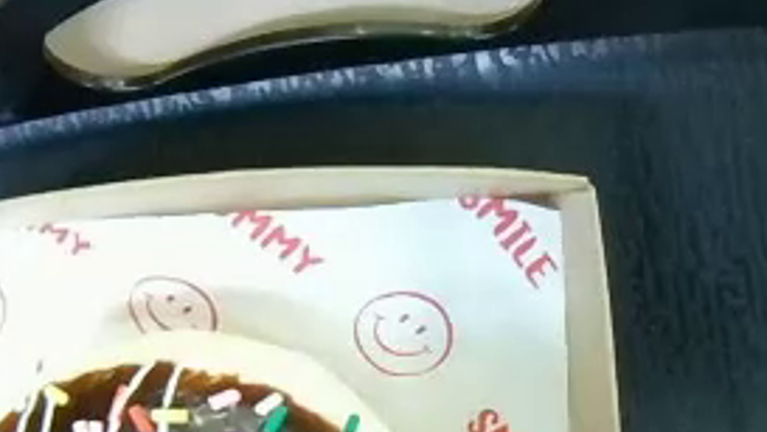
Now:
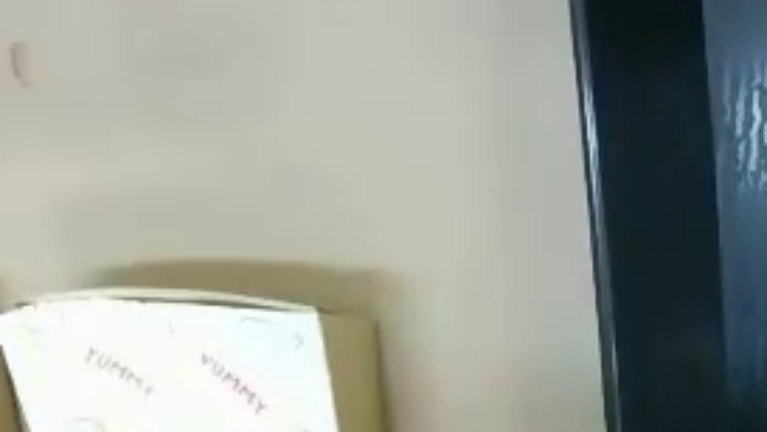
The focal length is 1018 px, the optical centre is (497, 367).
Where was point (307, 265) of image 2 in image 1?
out of view
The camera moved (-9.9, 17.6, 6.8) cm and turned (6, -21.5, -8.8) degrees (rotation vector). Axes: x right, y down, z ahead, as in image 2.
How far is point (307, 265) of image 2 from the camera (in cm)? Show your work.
Match in image 1: out of view, so can't triangulate
Depth ≈ 28.0 cm
